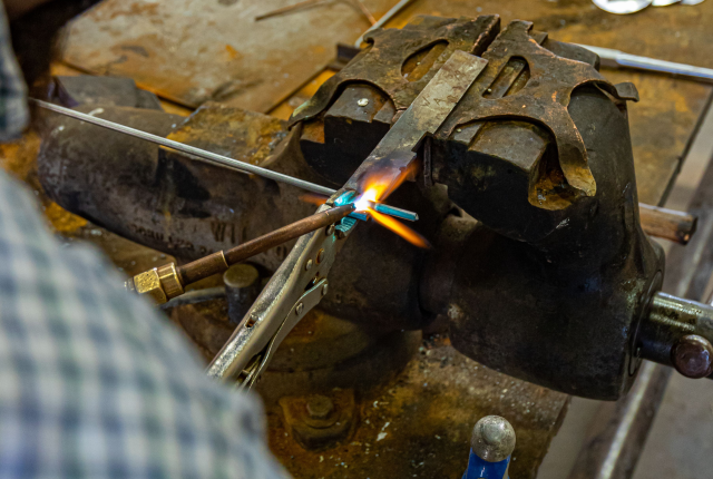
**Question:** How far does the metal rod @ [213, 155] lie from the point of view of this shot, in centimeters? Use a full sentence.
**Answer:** From the viewpoint of this photo, the metal rod @ [213, 155] is 89.0 centimeters away.

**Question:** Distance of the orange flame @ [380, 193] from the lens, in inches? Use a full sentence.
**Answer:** The orange flame @ [380, 193] lies at roughly 30.3 inches from the camera.

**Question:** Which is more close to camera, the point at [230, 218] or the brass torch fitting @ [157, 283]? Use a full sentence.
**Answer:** From the camera's viewpoint, the closer of the point at [230, 218] and the brass torch fitting @ [157, 283] is the brass torch fitting @ [157, 283].

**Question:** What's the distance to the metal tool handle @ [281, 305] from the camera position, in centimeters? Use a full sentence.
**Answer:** The metal tool handle @ [281, 305] has a depth from the camera of 72.8 centimeters.

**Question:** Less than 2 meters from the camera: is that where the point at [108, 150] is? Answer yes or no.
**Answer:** Yes

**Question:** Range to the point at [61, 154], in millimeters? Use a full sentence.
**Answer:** Measured from the camera, the point at [61, 154] is 1103 millimeters away.

